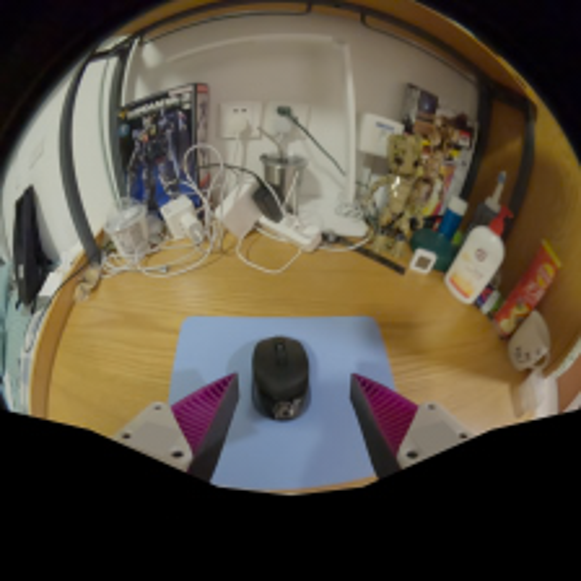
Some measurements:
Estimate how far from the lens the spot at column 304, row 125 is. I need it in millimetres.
Maybe 382 millimetres.
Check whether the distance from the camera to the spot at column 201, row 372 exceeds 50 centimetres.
nope
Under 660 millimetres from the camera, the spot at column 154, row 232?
yep
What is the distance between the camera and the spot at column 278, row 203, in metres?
Around 0.357 metres.
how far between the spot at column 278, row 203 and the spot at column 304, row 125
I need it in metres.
The distance is about 0.207 metres.
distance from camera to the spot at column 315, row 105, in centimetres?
The spot at column 315, row 105 sits about 34.5 centimetres away.
